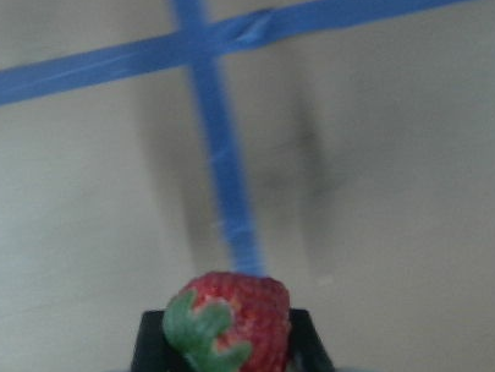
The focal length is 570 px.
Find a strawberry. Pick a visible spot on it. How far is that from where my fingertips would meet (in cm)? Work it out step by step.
Where the fingertips would meet: pixel (223, 345), depth ≈ 16.0 cm
Strawberry: pixel (225, 322), depth ≈ 12.7 cm
Ahead = object depth − fingertip depth = 12.7 − 16.0 = -3.3 cm
Right of the fingertips ≈ -0.2 cm
Down from the fingertips ≈ -1.7 cm
Distance = √(ahead² + right² + down²) = √((-3.3)² + (-0.2)² + (-1.7)²) = 3.7 cm
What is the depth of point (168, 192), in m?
0.18
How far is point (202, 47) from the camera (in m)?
0.17
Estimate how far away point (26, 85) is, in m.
0.17
